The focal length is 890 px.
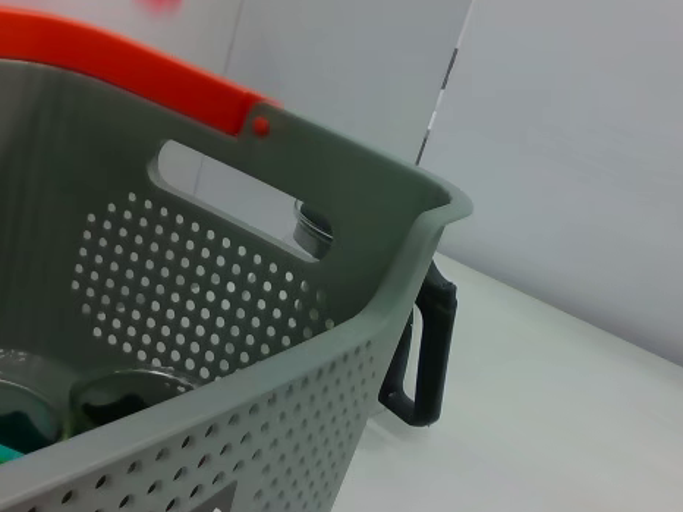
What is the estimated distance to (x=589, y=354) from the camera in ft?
2.719

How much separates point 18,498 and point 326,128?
272 millimetres

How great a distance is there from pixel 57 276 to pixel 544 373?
422 mm

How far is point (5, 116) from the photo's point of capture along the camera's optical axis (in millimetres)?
450

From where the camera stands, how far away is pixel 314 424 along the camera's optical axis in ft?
1.045

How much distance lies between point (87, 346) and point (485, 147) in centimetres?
57.1

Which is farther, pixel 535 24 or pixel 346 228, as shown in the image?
pixel 535 24

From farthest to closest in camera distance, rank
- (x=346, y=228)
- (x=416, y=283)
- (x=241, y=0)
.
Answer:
(x=241, y=0) → (x=346, y=228) → (x=416, y=283)

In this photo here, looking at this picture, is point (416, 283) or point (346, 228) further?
point (346, 228)

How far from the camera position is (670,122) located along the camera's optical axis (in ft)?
2.877

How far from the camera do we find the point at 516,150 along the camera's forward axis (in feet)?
3.099

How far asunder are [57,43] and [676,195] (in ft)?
2.099

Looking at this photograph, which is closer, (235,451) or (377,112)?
(235,451)

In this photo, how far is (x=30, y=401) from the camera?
0.404m

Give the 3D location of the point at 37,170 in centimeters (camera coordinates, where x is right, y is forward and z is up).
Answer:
(-15.8, 47.1, 4.4)

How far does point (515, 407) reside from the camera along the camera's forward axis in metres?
0.666

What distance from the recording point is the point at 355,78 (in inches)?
31.13

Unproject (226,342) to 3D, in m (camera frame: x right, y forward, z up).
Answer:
(-0.060, 0.462, -0.045)

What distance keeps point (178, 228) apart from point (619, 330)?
0.602 metres

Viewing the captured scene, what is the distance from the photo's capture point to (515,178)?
0.950 metres

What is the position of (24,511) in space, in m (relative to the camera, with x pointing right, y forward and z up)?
(-0.069, 0.193, -0.055)

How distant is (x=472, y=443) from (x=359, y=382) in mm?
266

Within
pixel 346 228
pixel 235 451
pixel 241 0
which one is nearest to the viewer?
pixel 235 451
